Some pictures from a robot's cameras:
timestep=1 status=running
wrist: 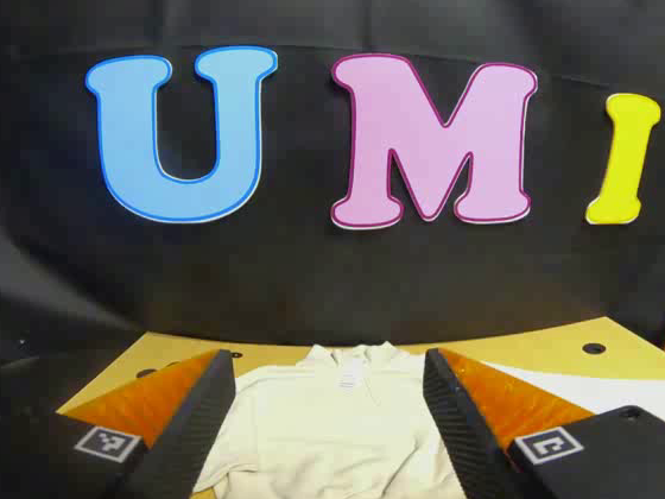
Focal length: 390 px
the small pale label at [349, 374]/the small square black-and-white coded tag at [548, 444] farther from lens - The small pale label.
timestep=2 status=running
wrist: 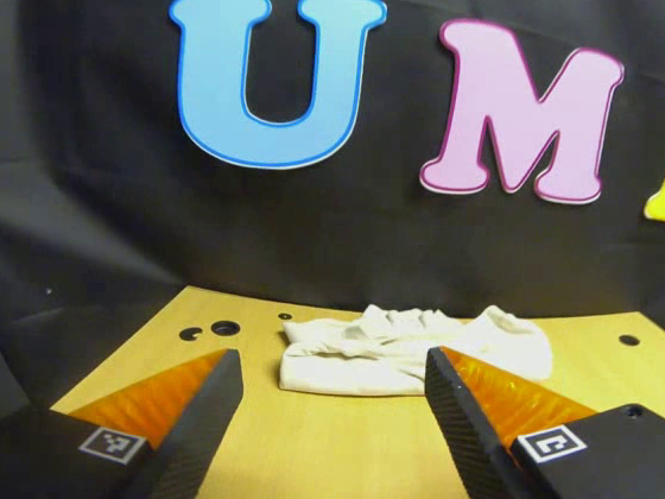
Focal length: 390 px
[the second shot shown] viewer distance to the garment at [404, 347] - 65 cm.
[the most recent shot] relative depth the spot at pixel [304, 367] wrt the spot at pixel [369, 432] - 10 cm.
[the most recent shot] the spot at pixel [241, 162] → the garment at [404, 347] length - 45 cm.
